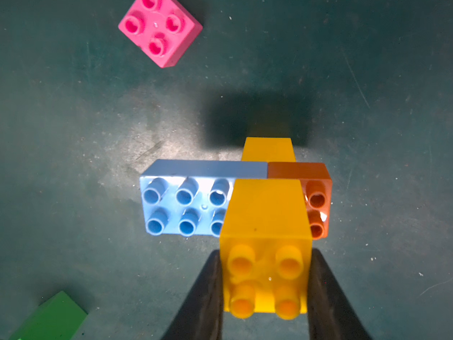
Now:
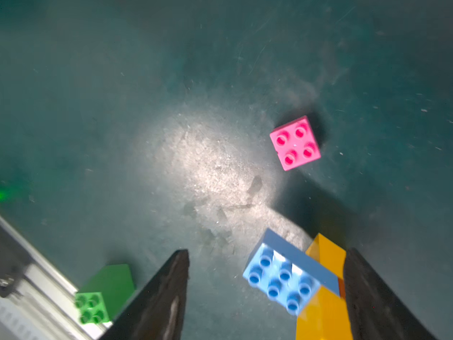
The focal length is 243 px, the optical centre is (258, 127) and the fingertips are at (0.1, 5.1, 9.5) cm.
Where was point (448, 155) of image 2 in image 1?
out of view
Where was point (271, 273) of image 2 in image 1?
[174, 206]
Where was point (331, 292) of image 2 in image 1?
[255, 179]
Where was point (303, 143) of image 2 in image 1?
[165, 16]
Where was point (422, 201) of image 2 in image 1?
[353, 29]
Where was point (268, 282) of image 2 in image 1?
[178, 219]
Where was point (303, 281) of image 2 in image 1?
[213, 188]
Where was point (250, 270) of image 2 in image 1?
[148, 218]
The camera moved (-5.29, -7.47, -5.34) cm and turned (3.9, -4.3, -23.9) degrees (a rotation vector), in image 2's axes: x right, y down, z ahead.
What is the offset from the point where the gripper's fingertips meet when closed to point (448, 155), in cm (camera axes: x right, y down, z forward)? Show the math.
Same point in image 1: out of view, so can't triangulate
Depth by eye ≈ 19.6 cm
Right of the camera ≈ 15.3 cm
Down from the camera ≈ 2.1 cm
From the fingertips = (right, down, depth) - fingertips = (15.3, 2.1, 19.6) - (0.1, 5.1, 9.5) = (15.2, -3.0, 10.1) cm
Would the fingertips close on that exact spot? no
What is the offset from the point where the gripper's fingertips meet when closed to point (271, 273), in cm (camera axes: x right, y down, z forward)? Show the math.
Same point in image 1: (174, 206)
Lens distortion: small
With the camera's turn undone = (174, 206) rotated by (-3.9, 4.3, 23.9) degrees = (164, 185)
Shift in x = 164 - 271 = -107 px
Pixels from centre = 164 - 258 = -94 px
Depth = (focal length * move right - pixels from centre * move ahead) / shift = (243 * (-5.29) - (-94) * (-5.34)) / (-107) = (-1285.47 - 501.96) / (-107) = -1787.43 / (-107) = 16.7 cm
Right of the camera ≈ 0.9 cm
Down from the camera ≈ 9.4 cm
From the fingertips = (right, down, depth) - fingertips = (0.9, 9.4, 16.7) - (0.1, 5.1, 9.5) = (0.8, 4.3, 7.2) cm
Would the fingertips close on that exact spot? no
